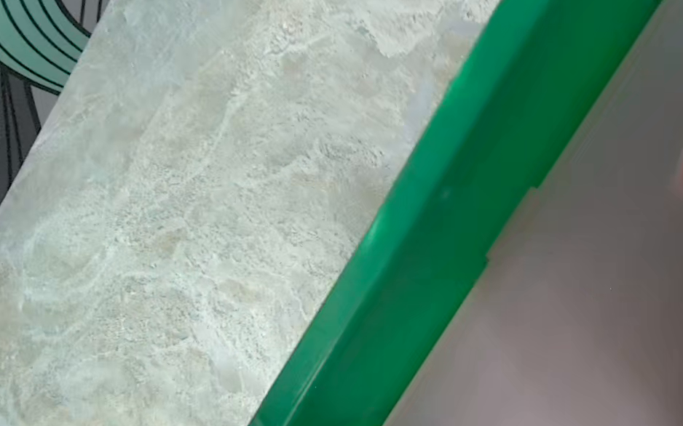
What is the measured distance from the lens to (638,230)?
115 mm

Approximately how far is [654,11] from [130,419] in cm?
26.7

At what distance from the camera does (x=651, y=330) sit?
0.366ft

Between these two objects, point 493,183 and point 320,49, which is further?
point 320,49

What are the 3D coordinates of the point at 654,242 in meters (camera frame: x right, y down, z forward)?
(0.081, 0.007, 0.112)

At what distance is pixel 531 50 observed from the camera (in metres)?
0.107

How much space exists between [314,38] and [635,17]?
0.419ft

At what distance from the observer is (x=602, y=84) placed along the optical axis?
128mm

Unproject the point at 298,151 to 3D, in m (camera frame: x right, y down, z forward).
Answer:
(-0.015, -0.023, 0.211)

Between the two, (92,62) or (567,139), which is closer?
(567,139)

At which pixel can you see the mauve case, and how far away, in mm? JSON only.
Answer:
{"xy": [571, 344], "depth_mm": 124}

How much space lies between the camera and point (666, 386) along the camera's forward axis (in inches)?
4.26

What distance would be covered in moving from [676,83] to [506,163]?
4.9 cm

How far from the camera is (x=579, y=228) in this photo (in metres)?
0.125

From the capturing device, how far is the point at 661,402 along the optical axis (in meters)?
0.109

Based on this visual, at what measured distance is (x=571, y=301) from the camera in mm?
125

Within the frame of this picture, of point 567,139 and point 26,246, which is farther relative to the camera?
point 26,246

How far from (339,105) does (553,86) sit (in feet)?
0.326
